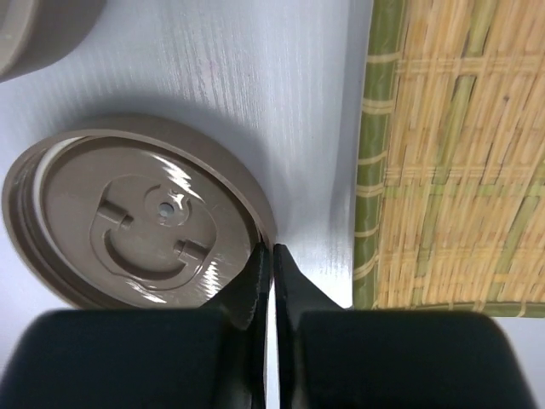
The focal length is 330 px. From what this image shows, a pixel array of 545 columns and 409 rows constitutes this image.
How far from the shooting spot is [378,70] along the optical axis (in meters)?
0.099

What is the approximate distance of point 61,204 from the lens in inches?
5.71

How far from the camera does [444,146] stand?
113 millimetres

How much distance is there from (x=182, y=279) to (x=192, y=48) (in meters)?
0.104

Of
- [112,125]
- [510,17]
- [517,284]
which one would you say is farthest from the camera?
[517,284]

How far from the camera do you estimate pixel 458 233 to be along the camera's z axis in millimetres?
130

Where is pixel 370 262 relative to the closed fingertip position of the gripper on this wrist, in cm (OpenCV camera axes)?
(3.9, 0.2, -1.9)

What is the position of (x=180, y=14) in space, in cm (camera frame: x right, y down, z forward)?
(-3.1, -6.3, 10.7)

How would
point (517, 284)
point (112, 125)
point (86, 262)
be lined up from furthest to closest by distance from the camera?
point (86, 262), point (517, 284), point (112, 125)

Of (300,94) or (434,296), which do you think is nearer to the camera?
(300,94)

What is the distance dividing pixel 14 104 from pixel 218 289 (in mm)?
117

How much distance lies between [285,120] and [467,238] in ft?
0.277

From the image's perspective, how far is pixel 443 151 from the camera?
0.113 m

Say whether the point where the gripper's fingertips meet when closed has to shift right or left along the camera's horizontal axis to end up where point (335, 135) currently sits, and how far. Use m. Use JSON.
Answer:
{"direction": "right", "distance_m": 0.024}

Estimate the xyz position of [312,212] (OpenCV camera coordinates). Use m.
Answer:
(0.016, 0.002, 0.143)

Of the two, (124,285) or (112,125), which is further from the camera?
(124,285)

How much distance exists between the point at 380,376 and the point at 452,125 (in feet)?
0.332

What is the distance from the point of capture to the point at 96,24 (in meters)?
0.112

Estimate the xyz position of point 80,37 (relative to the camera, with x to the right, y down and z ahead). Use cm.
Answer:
(-6.7, -5.8, 11.2)

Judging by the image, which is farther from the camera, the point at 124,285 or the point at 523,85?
the point at 124,285

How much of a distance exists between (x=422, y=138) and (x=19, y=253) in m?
0.177

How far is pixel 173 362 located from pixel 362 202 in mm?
100

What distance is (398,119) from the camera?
0.355 feet

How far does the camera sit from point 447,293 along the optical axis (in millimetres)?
142

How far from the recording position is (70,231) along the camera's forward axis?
0.153 meters

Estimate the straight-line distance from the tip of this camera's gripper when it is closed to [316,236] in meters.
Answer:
0.021

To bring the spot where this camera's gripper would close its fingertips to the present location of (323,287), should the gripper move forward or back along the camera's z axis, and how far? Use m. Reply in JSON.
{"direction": "forward", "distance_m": 0.019}
